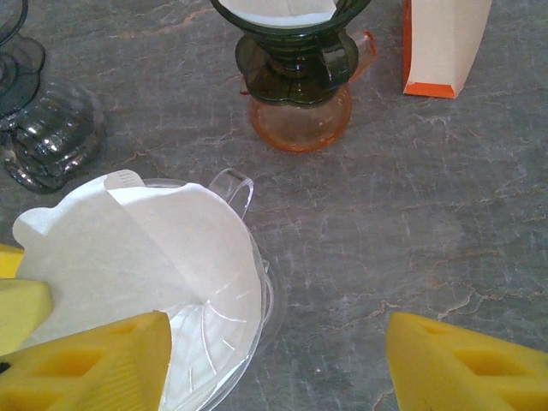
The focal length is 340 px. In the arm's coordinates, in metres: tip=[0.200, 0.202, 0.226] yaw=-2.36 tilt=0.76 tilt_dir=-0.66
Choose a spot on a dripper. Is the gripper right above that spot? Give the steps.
Dripper: at (235, 190)
Going straight down, the gripper lands at: (306, 312)
Gap right in the image: about -0.068 m
Gap up in the image: about 0.116 m
Image right, in the arm's axes = (cos(yaw), sin(yaw)) = (cos(-2.36), sin(-2.36)) = (-0.710, -0.704)
Image up, in the arm's axes = (-sin(yaw), cos(yaw)) = (0.704, -0.710)
Move = gap right * image right + gap up * image up = -0.068 * (-0.710, -0.704) + 0.116 * (0.704, -0.710) = (0.130, -0.034) m
Goal = tip + move = (0.200, 0.202) + (0.130, -0.034) = (0.330, 0.168) m
Distance to move = sqrt(0.130^2 + (-0.034)^2) = 0.134 m
Lined up (within 0.02 m)? 0.134 >= 0.02, so no
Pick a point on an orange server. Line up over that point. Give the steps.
Orange server: at (300, 124)
Going straight down, the gripper lands at: (306, 312)
Gap right in the image: about -0.002 m
Gap up in the image: about 0.181 m
Image right, in the arm's axes = (cos(yaw), sin(yaw)) = (cos(-2.36), sin(-2.36)) = (-0.710, -0.704)
Image up, in the arm's axes = (-sin(yaw), cos(yaw)) = (0.704, -0.710)
Move = gap right * image right + gap up * image up = -0.002 * (-0.710, -0.704) + 0.181 * (0.704, -0.710) = (0.129, -0.127) m
Goal = tip + move = (0.200, 0.202) + (0.129, -0.127) = (0.329, 0.075) m
Distance to move = sqrt(0.129^2 + (-0.127)^2) = 0.181 m
Lined up already (within 0.02 m)? 0.181 >= 0.02, so no
